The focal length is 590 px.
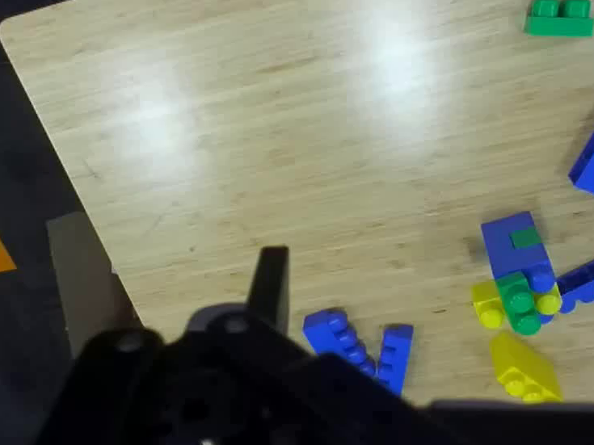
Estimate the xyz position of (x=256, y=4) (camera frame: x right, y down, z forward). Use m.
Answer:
(-0.044, -0.244, 0.660)

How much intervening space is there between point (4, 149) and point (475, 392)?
165.5 cm

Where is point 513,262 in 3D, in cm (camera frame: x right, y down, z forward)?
(24.1, 4.4, 64.4)

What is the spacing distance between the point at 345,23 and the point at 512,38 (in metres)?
0.186

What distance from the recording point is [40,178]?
1.972 meters

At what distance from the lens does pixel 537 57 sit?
0.634 meters

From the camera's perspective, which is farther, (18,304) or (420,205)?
(18,304)

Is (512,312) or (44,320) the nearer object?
(512,312)

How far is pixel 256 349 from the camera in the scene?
4.29 inches

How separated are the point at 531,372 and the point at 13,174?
1.749 meters

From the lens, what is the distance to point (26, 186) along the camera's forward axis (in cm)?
199.9

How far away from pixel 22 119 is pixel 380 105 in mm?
1512

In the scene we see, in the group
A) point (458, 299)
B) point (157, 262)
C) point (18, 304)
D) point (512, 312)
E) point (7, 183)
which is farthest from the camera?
point (18, 304)

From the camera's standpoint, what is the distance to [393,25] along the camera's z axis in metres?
0.644

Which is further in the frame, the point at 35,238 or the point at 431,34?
the point at 35,238

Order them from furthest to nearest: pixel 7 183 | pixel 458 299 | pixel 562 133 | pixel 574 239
pixel 7 183 → pixel 458 299 → pixel 574 239 → pixel 562 133

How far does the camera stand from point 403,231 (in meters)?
0.771

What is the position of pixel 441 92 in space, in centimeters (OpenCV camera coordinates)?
(16.8, -15.1, 67.2)

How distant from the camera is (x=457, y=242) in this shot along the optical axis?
2.511 ft

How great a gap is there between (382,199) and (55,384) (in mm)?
2111

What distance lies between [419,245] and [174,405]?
687mm

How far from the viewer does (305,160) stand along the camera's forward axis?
74.4 cm

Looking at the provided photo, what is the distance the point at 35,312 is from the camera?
2.277m
